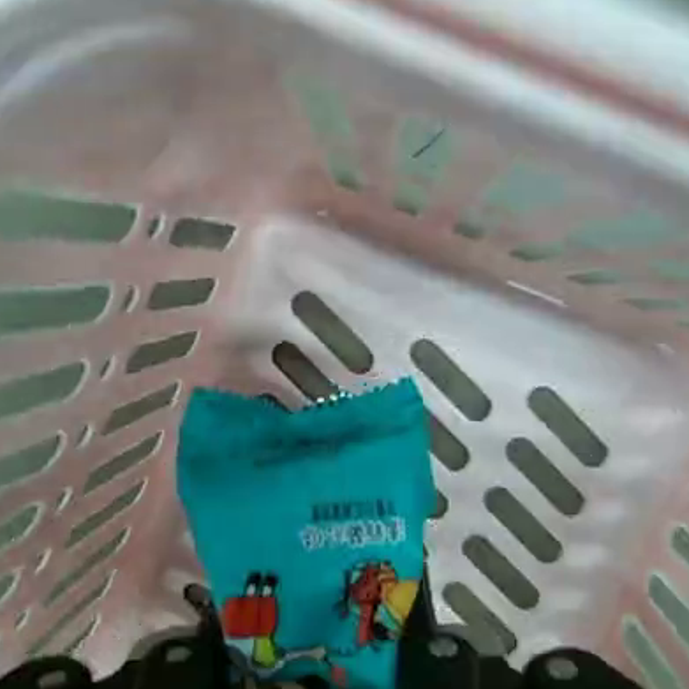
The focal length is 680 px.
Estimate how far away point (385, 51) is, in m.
0.067
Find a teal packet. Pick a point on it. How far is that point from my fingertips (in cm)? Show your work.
Where the fingertips would meet: at (331, 585), depth ≈ 15.6 cm
Teal packet: at (312, 547), depth ≈ 11.8 cm
Forward = object depth − fingertip depth = 11.8 − 15.6 = -3.8 cm
Right of the fingertips ≈ -0.1 cm
Down from the fingertips ≈ -2.0 cm
Straight-line distance = √(forward² + right² + down²) = √((-3.8)² + (-0.1)² + (-2.0)²) = 4.3 cm
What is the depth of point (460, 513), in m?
0.228
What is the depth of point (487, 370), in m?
0.220
